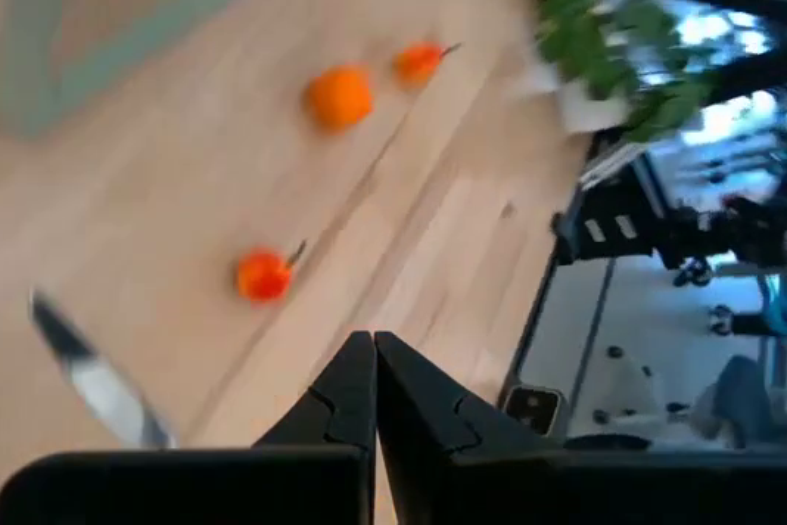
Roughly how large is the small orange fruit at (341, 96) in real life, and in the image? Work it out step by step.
Physical size ≈ 4.1 cm
Opposite edges: (311, 112), (369, 83)
Size in the image = √((369 - 311)² + (112 - 83)²) = 65 px
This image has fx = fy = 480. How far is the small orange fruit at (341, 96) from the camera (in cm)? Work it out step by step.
Depth = focal length · physical size / size in the image = 480 · 4.1 / 65 = 30.3 cm
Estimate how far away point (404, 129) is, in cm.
36.9
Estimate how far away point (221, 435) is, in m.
0.25
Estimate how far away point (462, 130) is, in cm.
42.0
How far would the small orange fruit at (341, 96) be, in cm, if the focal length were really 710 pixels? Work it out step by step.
Depth = focal length · physical size / size in the image = 710 · 4.1 / 65 = 44.8 cm
